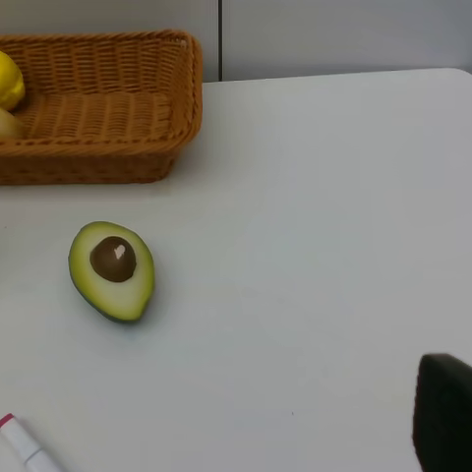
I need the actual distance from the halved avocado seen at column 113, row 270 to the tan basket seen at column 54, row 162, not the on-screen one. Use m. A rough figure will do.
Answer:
Around 0.15 m, point to point.
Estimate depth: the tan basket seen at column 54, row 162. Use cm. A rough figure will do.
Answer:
That's 53 cm.
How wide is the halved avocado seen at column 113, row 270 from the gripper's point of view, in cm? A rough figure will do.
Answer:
Just about 7 cm.
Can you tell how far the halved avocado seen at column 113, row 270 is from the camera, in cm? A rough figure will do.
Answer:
Somewhere near 44 cm.
